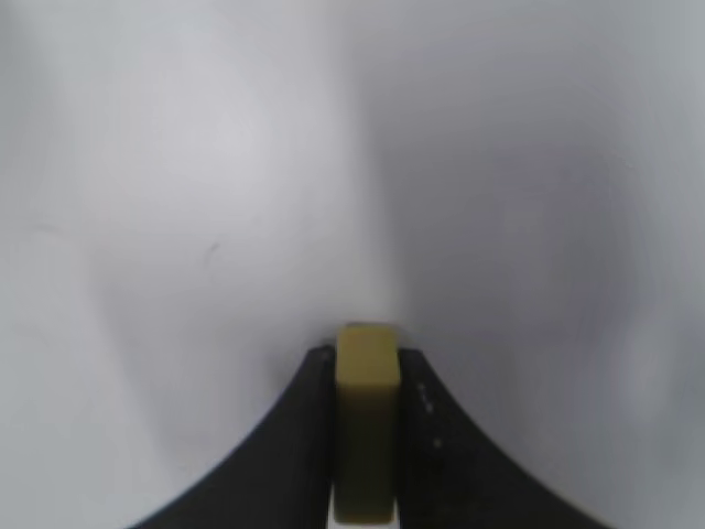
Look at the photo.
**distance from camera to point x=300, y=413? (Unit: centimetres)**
Around 9.0 cm.

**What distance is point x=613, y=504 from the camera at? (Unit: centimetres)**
I'd estimate 13.5 cm.

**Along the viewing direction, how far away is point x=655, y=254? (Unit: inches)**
About 4.5 in.

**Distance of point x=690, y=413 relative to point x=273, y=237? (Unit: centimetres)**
It's about 10.3 cm.

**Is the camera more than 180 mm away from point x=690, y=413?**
no

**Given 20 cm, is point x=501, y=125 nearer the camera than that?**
yes

